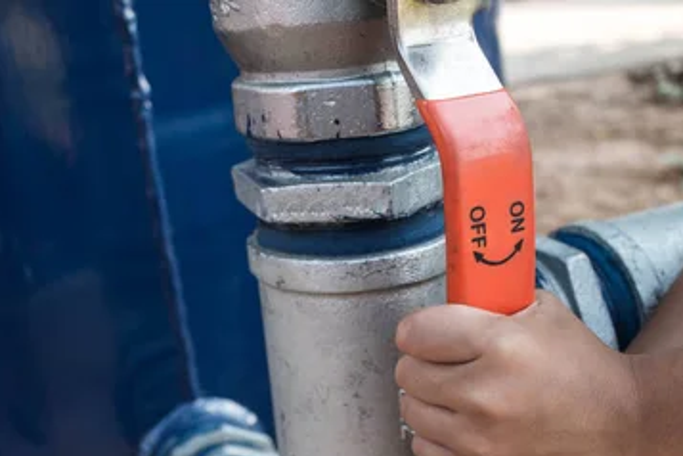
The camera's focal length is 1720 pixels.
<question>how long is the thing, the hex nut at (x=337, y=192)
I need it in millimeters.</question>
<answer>85</answer>
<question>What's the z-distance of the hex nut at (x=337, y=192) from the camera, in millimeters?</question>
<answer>720</answer>
